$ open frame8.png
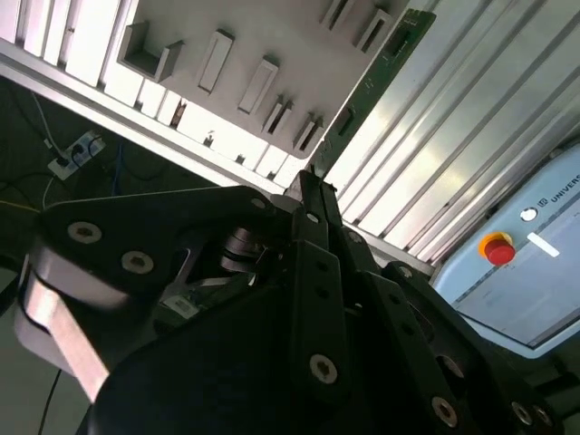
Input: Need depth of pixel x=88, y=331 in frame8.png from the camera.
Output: Roughly 67 mm
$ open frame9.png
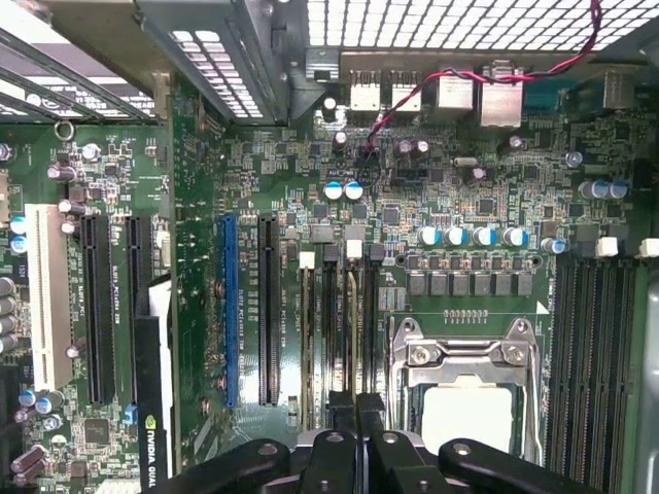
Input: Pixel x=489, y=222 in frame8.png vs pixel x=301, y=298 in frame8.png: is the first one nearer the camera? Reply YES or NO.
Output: NO
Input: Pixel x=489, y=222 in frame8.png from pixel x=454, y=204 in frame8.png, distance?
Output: Roughly 43 mm
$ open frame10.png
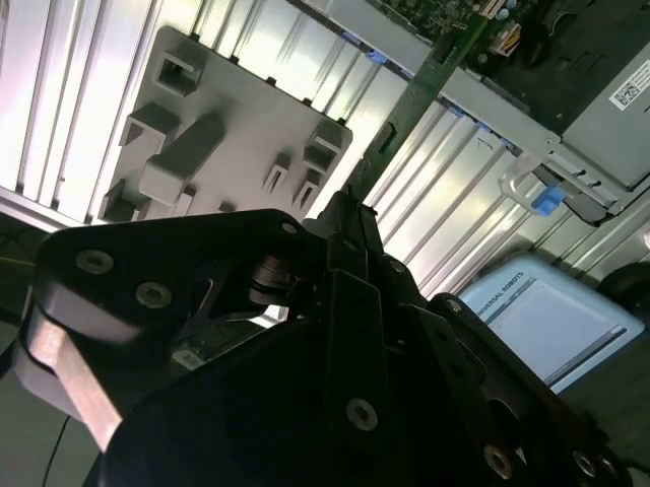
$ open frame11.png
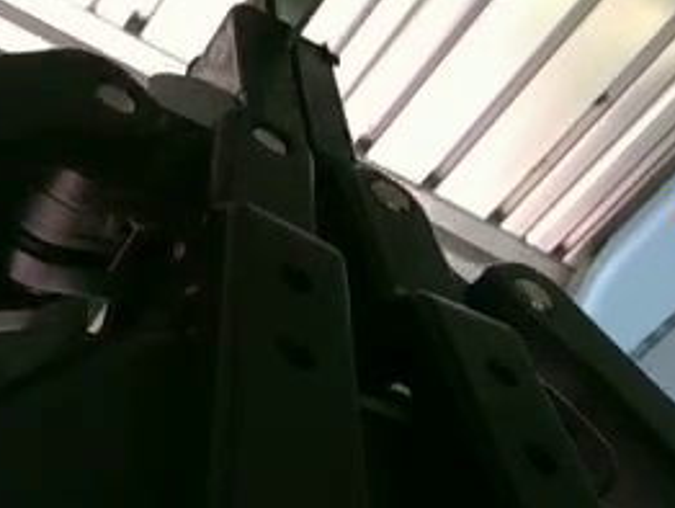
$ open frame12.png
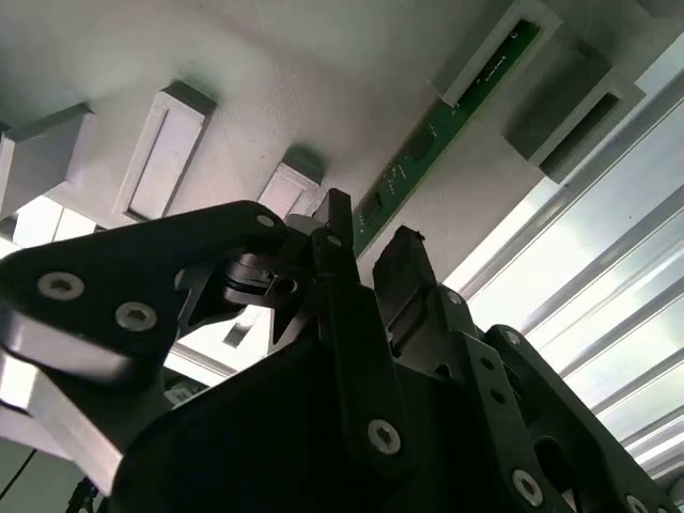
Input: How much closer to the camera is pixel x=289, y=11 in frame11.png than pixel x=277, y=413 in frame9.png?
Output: 35 mm
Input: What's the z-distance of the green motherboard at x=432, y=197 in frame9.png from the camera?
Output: Roughly 195 mm
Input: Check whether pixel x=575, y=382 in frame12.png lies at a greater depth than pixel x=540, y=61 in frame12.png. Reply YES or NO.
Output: YES
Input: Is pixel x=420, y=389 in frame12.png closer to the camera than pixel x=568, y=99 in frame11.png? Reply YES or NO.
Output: YES
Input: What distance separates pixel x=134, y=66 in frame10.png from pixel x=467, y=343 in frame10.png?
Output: Roughly 405 mm
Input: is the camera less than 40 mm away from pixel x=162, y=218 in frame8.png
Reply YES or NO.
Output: NO
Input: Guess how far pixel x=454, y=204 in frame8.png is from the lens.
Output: Roughly 426 mm
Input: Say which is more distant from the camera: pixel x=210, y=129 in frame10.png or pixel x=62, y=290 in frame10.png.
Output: Pixel x=210, y=129 in frame10.png
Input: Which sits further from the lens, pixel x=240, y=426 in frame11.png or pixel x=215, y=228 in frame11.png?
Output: Pixel x=215, y=228 in frame11.png
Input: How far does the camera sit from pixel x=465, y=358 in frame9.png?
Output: Roughly 196 mm
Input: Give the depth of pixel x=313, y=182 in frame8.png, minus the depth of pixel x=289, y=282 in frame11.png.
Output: 63 mm
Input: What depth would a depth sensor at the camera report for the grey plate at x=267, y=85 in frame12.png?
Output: Roughly 151 mm
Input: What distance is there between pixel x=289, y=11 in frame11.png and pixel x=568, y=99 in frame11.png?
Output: Roughly 326 mm
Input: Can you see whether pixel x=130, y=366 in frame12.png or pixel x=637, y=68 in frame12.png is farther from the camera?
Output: Pixel x=637, y=68 in frame12.png
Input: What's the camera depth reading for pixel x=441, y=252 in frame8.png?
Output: Roughly 467 mm
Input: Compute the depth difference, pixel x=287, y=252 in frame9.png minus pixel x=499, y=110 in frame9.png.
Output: Roughly 33 mm
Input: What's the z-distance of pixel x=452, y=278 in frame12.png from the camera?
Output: Roughly 201 mm
